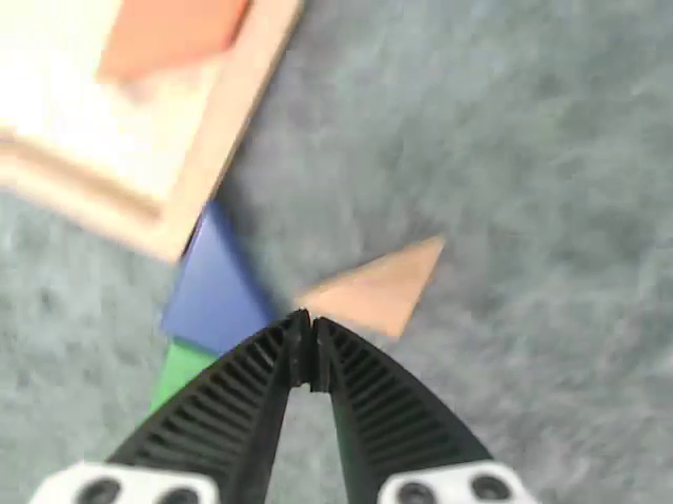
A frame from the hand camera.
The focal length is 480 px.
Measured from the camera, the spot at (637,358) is 16.0 cm away.
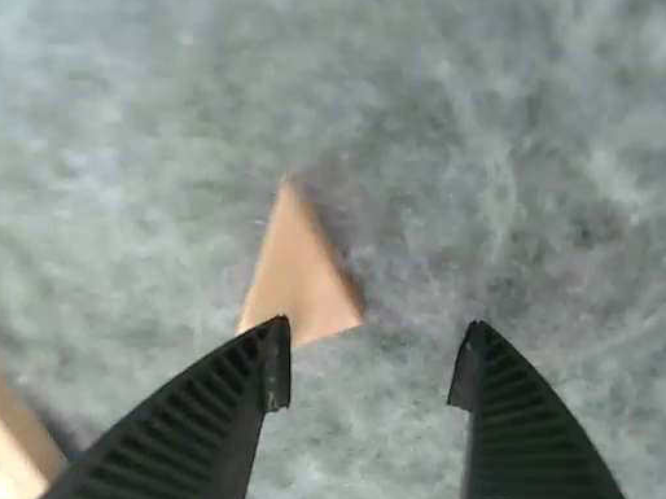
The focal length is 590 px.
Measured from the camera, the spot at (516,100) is 11.0 cm away.
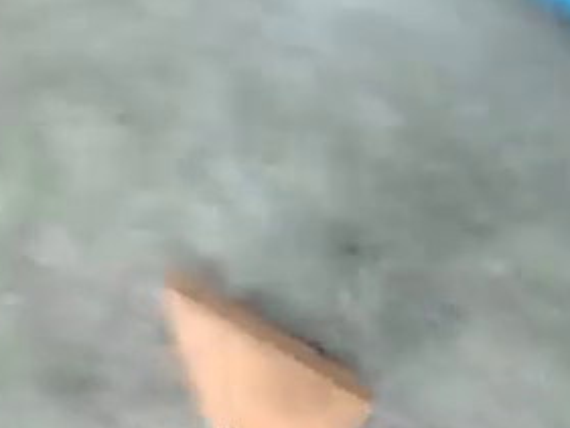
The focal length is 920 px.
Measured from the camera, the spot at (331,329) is 13.8 cm away.
